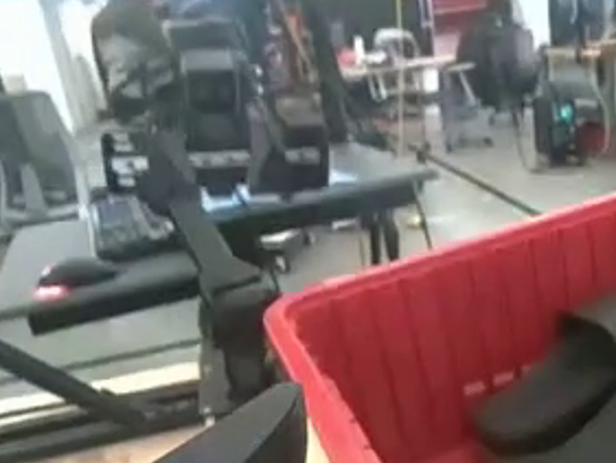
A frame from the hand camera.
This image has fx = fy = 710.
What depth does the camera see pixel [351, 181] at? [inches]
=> The camera sees pixel [351, 181] at a depth of 50.6 in.
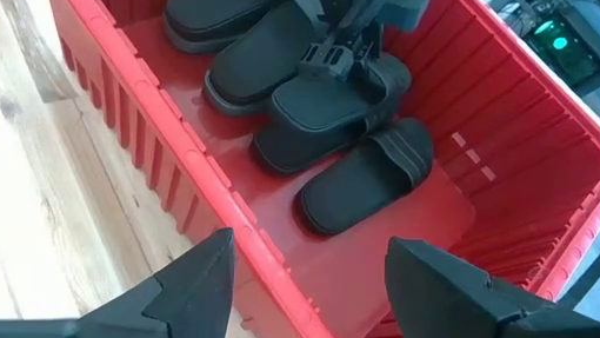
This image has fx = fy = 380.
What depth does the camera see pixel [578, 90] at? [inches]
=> The camera sees pixel [578, 90] at a depth of 96.7 in.
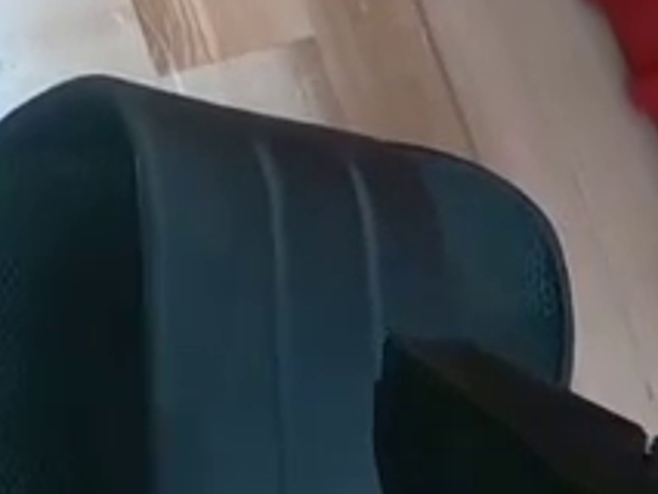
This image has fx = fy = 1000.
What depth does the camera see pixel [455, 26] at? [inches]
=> The camera sees pixel [455, 26] at a depth of 10.2 in.
